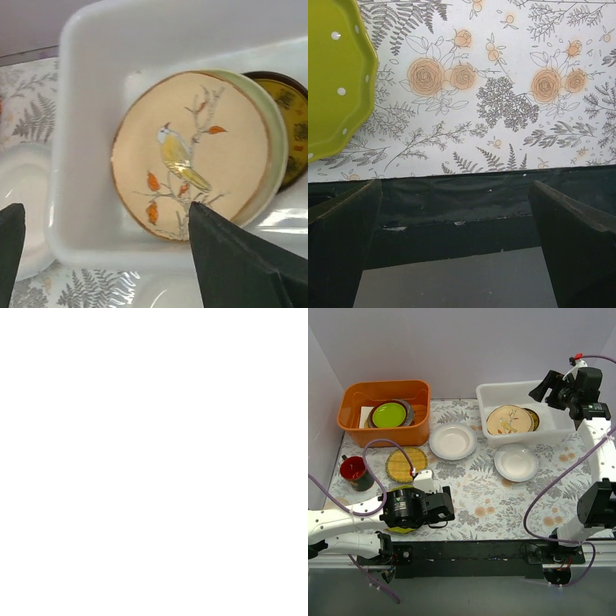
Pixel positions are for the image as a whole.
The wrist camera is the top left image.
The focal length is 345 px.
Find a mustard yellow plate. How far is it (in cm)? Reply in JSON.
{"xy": [298, 119], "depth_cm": 37.5}
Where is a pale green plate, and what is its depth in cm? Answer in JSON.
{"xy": [274, 141], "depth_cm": 35.4}
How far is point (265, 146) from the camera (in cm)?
35.1
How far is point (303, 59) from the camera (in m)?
0.407
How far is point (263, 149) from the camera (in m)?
0.352
